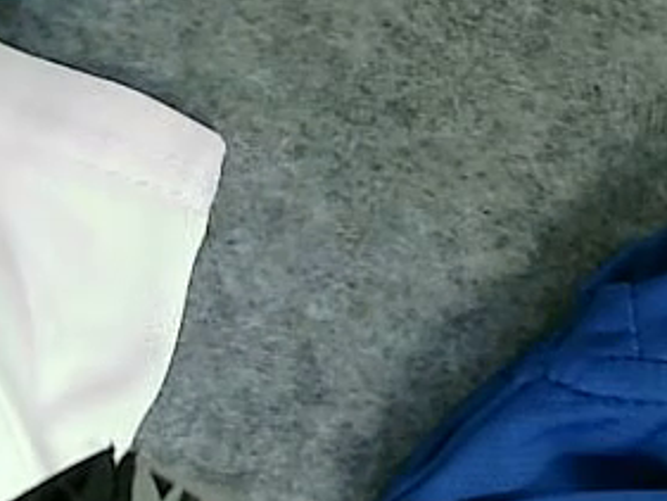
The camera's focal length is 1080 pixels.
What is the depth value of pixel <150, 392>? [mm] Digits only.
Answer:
188
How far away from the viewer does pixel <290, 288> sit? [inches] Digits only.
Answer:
7.9
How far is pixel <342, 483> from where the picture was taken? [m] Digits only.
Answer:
0.200
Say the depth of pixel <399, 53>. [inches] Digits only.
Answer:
8.2
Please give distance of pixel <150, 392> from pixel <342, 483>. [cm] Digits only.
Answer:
4.0
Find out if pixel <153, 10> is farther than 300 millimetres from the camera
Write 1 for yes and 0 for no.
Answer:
0
